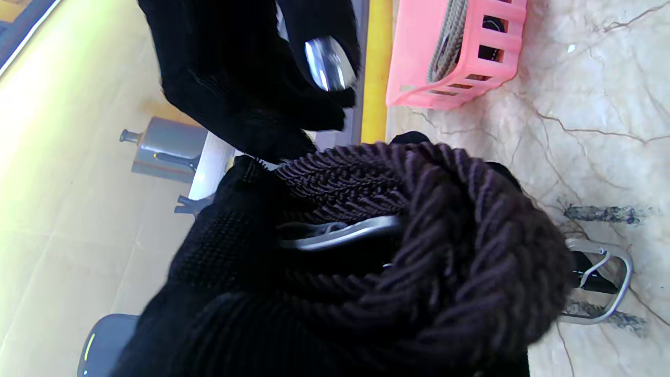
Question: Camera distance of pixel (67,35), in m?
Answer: 0.472 m from the camera.

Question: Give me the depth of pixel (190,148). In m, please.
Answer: 0.456 m.

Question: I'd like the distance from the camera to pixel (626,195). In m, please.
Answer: Depth: 0.146 m.

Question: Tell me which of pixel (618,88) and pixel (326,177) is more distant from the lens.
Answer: My answer is pixel (618,88).

